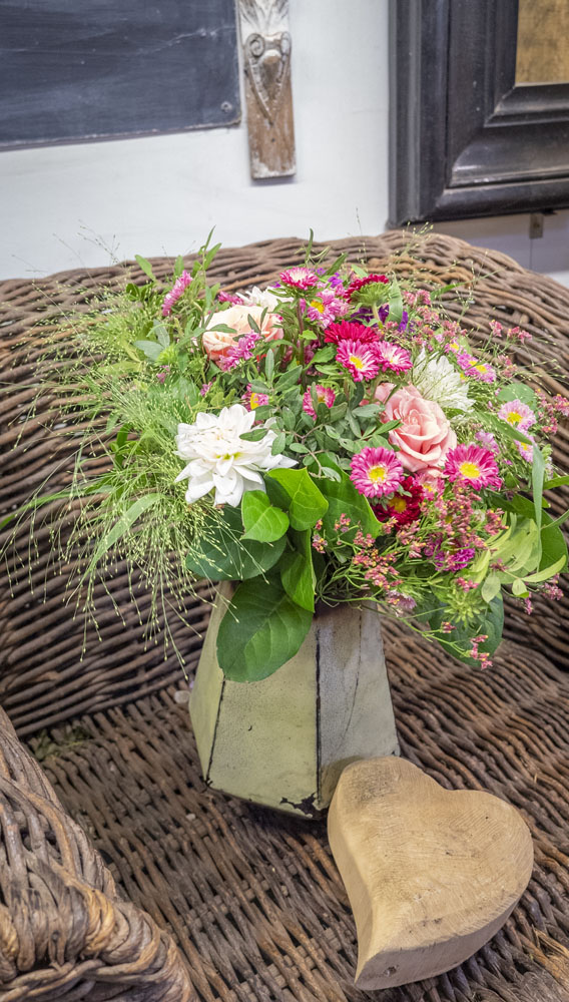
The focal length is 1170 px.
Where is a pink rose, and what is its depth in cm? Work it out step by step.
Position in the image: (417, 428)
Opposite edges: (390, 383), (438, 471)
Apparent size = √((438 − 390)² + (471 − 383)²) = 100 px
Real size ≈ 7.2 cm
Depth = focal length × real size / apparent size = 1170 × 7.2 / 100 = 84.2 cm
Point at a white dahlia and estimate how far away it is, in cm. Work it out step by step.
Position in the image: (225, 455)
Opposite edges: (181, 458), (293, 459)
Apparent size = √((293 − 181)² + (459 − 458)²) = 112 px
Real size ≈ 7.7 cm
Depth = focal length × real size / apparent size = 1170 × 7.7 / 112 = 80.4 cm
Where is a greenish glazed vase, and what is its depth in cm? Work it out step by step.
Position in the image: (296, 713)
Opposite edges: (203, 776), (382, 653)
Apparent size = √((382 − 203)² + (776 − 653)²) = 217 px
Real size ≈ 18.1 cm
Depth = focal length × real size / apparent size = 1170 × 18.1 / 217 = 97.6 cm
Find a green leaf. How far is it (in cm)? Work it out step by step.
Position in the image: (259, 630)
Opposite edges: (231, 680), (283, 589)
Apparent size = √((283 − 231)² + (680 − 589)²) = 105 px
Real size ≈ 8.0 cm
Depth = focal length × real size / apparent size = 1170 × 8.0 / 105 = 89.1 cm
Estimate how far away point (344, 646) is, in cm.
95.7
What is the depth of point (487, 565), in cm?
84.3
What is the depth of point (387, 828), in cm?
93.7
